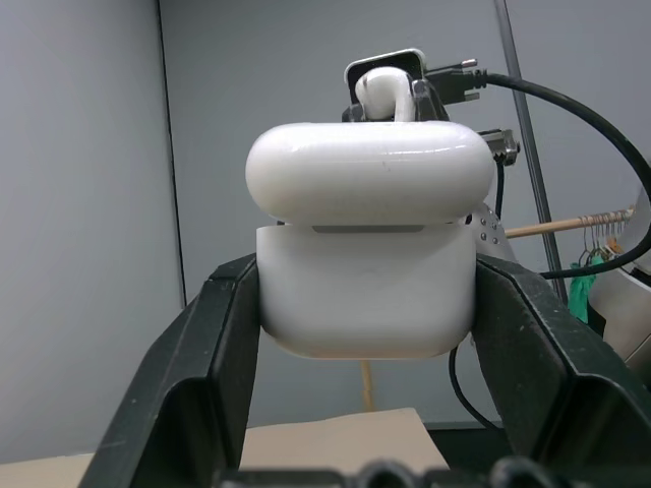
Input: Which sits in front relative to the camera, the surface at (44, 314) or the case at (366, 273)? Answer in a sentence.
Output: Between the case at (366, 273) and the surface at (44, 314), the nearer to the camera turns out to be the case at (366, 273).
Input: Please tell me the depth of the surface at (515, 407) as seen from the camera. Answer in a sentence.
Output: In camera coordinates, the surface at (515, 407) has a depth of 7.4 centimetres.
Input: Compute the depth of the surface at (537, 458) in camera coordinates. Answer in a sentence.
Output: The scene depth at the surface at (537, 458) is 6.6 centimetres.
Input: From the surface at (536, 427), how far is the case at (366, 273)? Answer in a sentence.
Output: The segment joining the surface at (536, 427) and the case at (366, 273) has a length of 4.3 centimetres.
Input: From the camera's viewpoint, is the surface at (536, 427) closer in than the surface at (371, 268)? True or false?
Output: True.
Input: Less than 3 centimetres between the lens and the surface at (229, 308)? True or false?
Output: False.
